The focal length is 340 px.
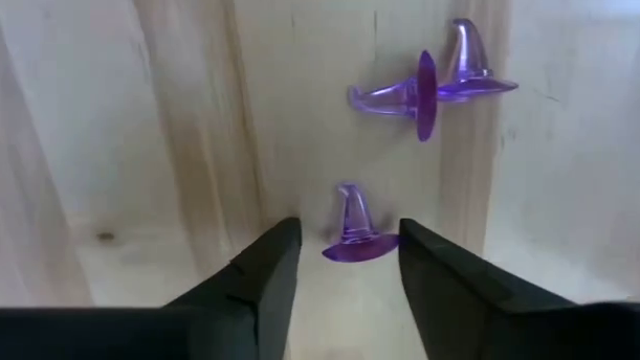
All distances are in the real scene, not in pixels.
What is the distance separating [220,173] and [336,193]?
33 millimetres

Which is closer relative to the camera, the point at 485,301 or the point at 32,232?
the point at 485,301

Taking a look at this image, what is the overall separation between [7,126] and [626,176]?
17.9 centimetres

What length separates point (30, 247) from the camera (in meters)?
0.09

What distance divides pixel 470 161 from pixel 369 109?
0.118 ft

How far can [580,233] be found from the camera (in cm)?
11.7

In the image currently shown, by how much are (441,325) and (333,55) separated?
0.228 ft

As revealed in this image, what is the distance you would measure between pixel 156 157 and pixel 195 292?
4.1 centimetres

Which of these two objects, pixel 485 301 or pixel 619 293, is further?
pixel 619 293

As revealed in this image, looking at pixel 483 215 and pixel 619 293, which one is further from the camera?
pixel 619 293

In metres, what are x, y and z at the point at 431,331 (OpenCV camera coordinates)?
(0.027, 0.037, 0.082)

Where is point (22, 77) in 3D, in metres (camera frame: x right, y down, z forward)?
(-0.067, -0.023, 0.077)

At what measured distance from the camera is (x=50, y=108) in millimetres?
80

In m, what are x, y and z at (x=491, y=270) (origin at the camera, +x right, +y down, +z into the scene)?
(0.037, 0.019, 0.072)

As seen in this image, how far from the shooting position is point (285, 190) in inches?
3.76

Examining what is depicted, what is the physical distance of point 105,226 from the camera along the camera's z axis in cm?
9.2

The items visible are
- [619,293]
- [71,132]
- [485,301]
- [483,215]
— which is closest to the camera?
[485,301]

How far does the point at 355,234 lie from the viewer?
0.10 meters

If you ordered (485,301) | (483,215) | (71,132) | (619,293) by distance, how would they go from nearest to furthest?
(485,301) → (71,132) → (483,215) → (619,293)

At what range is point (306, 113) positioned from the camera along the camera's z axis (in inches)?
3.50

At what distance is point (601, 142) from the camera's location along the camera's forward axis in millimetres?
106

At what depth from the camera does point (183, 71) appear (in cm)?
8.1

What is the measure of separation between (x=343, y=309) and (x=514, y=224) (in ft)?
0.21
